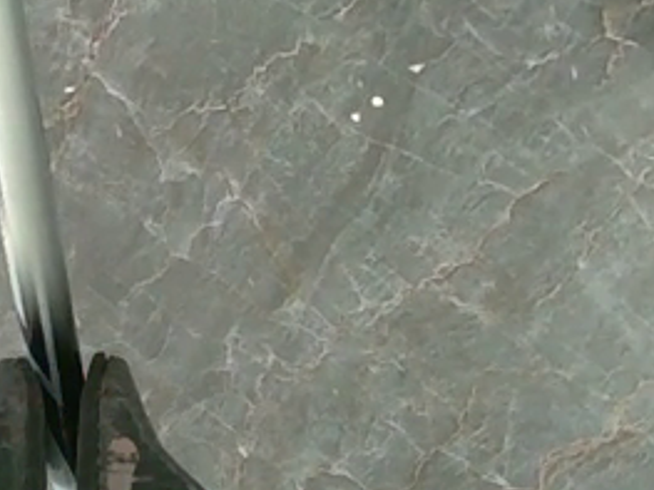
What distance is the surface at (513, 386) from the camera at?
a: 0.287 meters
b: 0.440 meters
a
what is distance of the surface at (26, 167) to the camera
a: 0.069 meters
b: 0.128 meters
b
Estimate, in the real 3D scene, the distance from the surface at (568, 274) to the surface at (473, 41).
a: 0.059 meters
b: 0.118 meters
c: 0.015 meters
d: 0.030 meters
a
Which is at less depth: the surface at (473, 41) or the surface at (254, 175)?
a: the surface at (473, 41)
b: the surface at (254, 175)
a
Looking at this photo, what's the depth of the surface at (506, 309)?
a: 0.282 meters
b: 0.096 meters
c: 0.056 meters
d: 0.164 meters
a
Work out how far the surface at (528, 115) is from the camera's viewpoint.
a: 0.184 meters
b: 0.379 meters
c: 0.264 meters
c
Estimate how far from the lens the surface at (568, 274) is.
a: 0.130 meters
b: 0.272 meters
c: 1.187 meters
d: 0.568 meters
b
